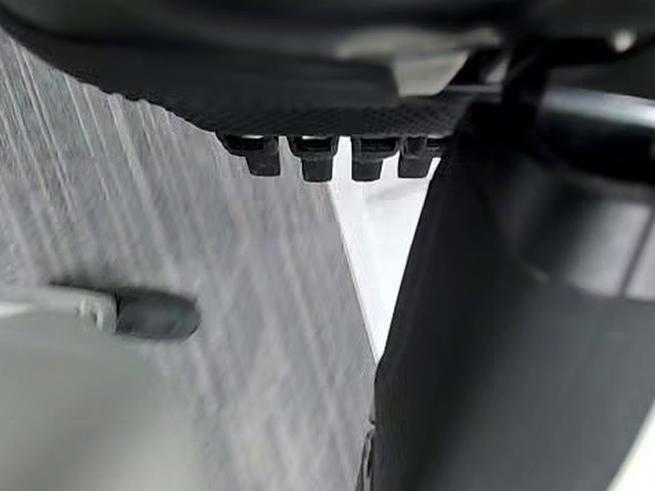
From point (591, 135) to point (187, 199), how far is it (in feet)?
1.915

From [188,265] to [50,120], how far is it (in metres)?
0.242

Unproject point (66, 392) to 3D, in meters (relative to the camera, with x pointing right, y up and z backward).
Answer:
(-0.102, -0.058, -0.164)

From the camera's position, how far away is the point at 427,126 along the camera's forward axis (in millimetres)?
71

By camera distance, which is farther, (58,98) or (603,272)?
(58,98)

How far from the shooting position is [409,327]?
0.061 m

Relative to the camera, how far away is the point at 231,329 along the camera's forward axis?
1.997 feet

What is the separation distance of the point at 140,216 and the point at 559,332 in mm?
575

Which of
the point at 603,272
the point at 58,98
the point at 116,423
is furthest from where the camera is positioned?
the point at 58,98

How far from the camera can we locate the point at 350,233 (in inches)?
26.44

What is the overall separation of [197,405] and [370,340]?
305mm

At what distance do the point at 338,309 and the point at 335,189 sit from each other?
203 mm

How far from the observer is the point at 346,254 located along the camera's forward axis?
709 millimetres

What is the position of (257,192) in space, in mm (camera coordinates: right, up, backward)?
(-108, 82, -636)

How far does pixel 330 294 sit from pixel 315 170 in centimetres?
57.0

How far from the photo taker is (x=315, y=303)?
680 millimetres

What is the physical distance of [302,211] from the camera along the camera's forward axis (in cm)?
67.5

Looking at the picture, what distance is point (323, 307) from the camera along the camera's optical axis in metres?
0.687

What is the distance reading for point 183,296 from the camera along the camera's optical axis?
0.573 metres

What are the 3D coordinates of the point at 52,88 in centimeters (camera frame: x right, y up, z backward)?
(-33.7, 19.3, -51.2)

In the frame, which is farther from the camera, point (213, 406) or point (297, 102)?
point (213, 406)

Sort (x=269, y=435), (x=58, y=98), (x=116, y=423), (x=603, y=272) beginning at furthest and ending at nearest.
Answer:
(x=269, y=435) → (x=58, y=98) → (x=116, y=423) → (x=603, y=272)

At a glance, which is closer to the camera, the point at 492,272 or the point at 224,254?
the point at 492,272
